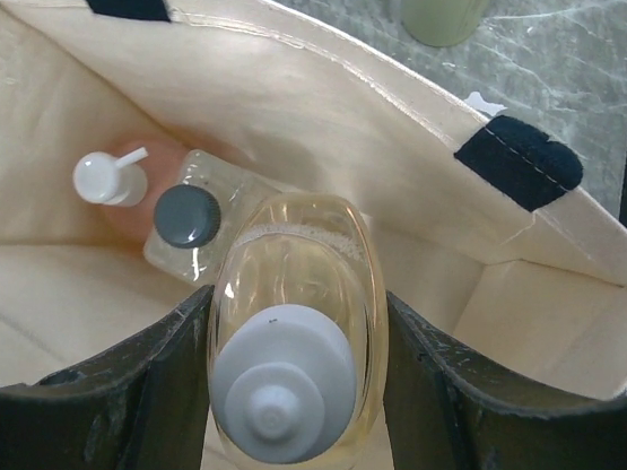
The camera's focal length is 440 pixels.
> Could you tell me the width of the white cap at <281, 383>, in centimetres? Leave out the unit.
3.4
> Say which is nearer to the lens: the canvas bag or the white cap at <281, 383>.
white cap
